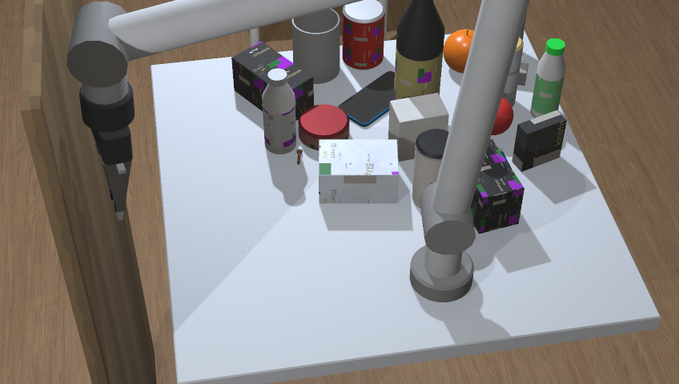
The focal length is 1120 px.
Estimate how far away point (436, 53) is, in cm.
178.0
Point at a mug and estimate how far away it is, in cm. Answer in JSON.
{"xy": [317, 46], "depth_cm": 191.5}
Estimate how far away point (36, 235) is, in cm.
286.0
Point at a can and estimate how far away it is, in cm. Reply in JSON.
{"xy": [323, 125], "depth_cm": 184.4}
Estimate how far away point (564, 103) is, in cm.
322.9
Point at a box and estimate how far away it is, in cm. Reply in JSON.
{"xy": [539, 141], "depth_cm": 178.4}
